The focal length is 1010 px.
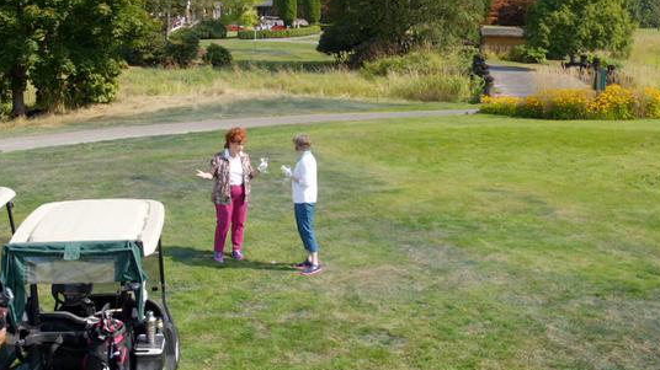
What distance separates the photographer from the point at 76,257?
7589 mm

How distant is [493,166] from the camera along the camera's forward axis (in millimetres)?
23378

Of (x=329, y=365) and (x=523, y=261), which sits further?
(x=523, y=261)

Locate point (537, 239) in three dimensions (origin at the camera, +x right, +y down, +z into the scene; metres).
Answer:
(3.30, 0.86, 15.92)

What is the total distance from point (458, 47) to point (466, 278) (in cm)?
4365

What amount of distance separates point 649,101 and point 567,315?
22.3 meters

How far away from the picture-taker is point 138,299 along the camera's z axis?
7824 mm

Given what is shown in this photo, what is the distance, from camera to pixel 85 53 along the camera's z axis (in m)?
37.4

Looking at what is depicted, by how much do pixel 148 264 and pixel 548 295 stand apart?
5.28m

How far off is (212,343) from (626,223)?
9.55 metres

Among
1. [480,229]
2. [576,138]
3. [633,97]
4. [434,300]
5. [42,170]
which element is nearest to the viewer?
[434,300]

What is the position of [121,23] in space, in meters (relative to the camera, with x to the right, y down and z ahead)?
(-7.60, -5.89, 37.00)

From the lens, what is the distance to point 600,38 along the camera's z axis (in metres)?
64.5

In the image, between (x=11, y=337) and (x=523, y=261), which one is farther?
(x=523, y=261)

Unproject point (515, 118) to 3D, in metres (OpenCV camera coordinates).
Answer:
(6.02, -2.16, 32.48)

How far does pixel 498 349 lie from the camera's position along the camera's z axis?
34.2 ft

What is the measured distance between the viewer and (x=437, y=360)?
10132 millimetres

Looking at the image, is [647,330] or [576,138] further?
[576,138]

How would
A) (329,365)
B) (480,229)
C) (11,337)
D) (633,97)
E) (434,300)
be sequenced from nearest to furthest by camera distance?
(11,337)
(329,365)
(434,300)
(480,229)
(633,97)

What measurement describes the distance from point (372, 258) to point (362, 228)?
7.10 feet

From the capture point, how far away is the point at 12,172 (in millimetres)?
21888

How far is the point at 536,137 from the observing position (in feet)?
87.2

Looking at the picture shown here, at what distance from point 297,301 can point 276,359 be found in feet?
6.31
